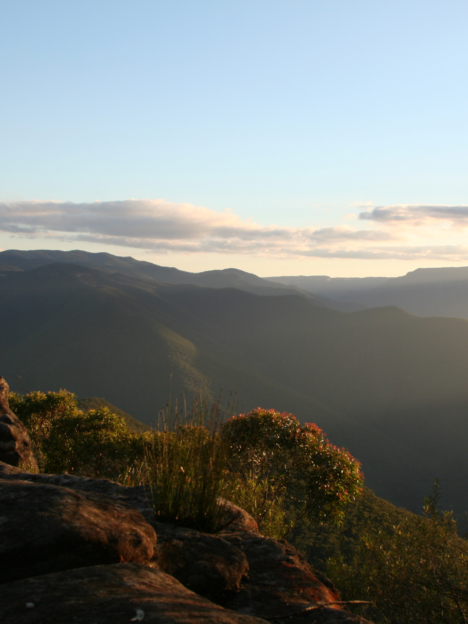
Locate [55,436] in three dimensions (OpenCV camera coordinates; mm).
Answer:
(-4950, 3436, 11828)

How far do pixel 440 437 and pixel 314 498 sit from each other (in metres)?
80.2

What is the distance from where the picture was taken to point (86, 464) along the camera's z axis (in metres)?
12.2

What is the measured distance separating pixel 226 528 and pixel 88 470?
10.5m

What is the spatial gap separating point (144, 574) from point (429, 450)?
3364 inches

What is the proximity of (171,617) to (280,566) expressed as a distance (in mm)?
1560

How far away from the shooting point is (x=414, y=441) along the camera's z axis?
79.9m

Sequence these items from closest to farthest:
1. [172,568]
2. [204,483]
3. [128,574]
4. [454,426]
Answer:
1. [128,574]
2. [172,568]
3. [204,483]
4. [454,426]

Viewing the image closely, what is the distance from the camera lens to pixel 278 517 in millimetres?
7840

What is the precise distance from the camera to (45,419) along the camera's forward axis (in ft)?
44.1

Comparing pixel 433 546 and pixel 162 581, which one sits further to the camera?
pixel 433 546

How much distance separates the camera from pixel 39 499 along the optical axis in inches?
119

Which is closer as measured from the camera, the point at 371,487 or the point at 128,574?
the point at 128,574

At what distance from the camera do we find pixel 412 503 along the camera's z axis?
61906 mm

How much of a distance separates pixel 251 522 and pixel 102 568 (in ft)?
7.02

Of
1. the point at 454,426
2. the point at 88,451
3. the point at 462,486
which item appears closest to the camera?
the point at 88,451

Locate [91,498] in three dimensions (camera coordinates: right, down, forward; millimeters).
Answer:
(-1100, 1443, 3303)

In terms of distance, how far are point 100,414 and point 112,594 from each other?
426 inches

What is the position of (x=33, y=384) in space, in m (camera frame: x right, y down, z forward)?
(-37.05, 13.50, 79.06)

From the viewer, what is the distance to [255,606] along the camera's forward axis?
9.49 ft

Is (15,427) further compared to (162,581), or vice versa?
(15,427)

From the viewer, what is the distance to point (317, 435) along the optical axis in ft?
31.0

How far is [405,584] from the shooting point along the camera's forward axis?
18.8 feet
